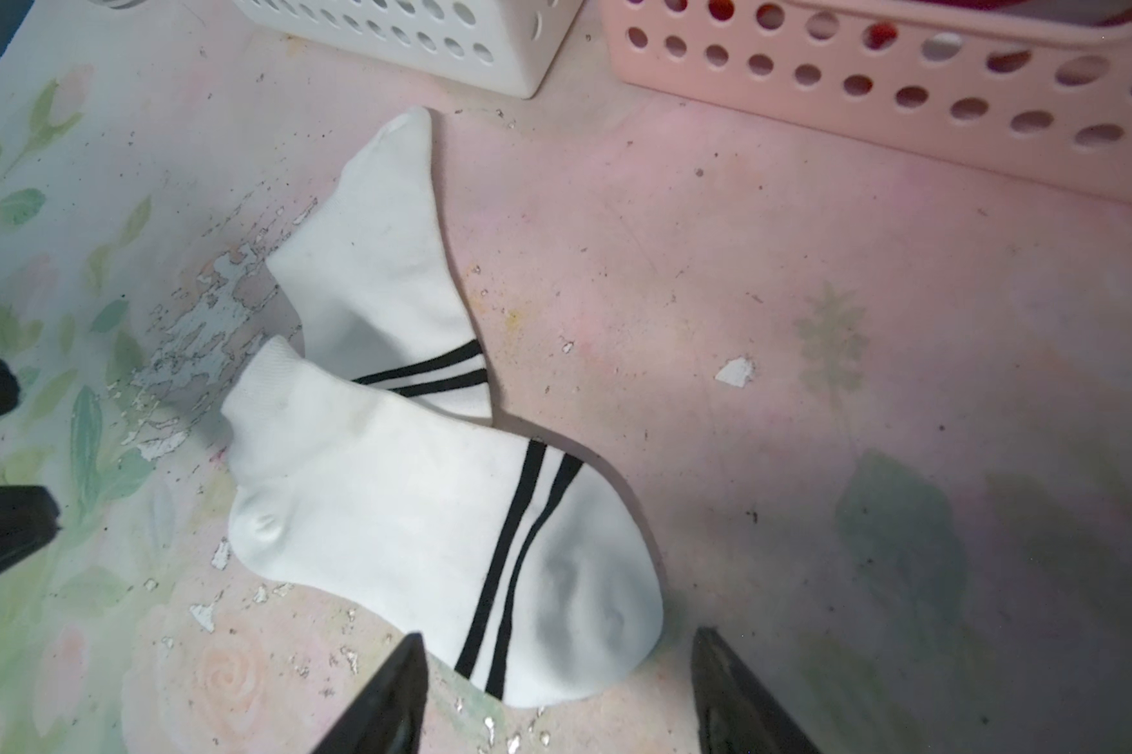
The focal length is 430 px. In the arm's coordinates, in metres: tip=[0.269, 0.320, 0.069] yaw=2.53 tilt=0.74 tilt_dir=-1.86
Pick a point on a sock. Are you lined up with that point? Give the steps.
Sock: pixel (402, 508)
Where the gripper would land if it went straight down: (594, 600)
Offset right in the picture ≈ -0.075 m
Offset up in the picture ≈ 0.027 m
Picture right, in the arm's axes = (cos(yaw), sin(yaw)) = (cos(2.53), sin(2.53)) = (-0.819, 0.574)
Picture up, in the arm's axes = (-sin(yaw), cos(yaw)) = (-0.574, -0.819)
Move = offset right · picture right + offset up · picture up = -0.075 · (-0.819, 0.574) + 0.027 · (-0.574, -0.819) = (0.046, -0.065) m
Target = tip + move = (0.269, 0.320) + (0.046, -0.065) = (0.315, 0.255) m
Distance to move = √(0.046² + (-0.065)²) = 0.080 m
Lined up (within 0.02 m)? 0.080 ≥ 0.02, so no
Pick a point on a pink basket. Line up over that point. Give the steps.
Pink basket: pixel (1013, 94)
Where the gripper would land if it went straight down: (594, 600)
Offset right in the picture ≈ 0.120 m
Offset up in the picture ≈ 0.128 m
Picture right, in the arm's axes = (cos(yaw), sin(yaw)) = (cos(2.53), sin(2.53)) = (-0.819, 0.574)
Picture up, in the arm's axes = (-sin(yaw), cos(yaw)) = (-0.574, -0.819)
Move = offset right · picture right + offset up · picture up = 0.120 · (-0.819, 0.574) + 0.128 · (-0.574, -0.819) = (-0.172, -0.036) m
Target = tip + move = (0.269, 0.320) + (-0.172, -0.036) = (0.097, 0.284) m
Distance to move = √((-0.172)² + (-0.036)²) = 0.176 m
Lined up already (within 0.02 m)? 0.176 ≥ 0.02, so no
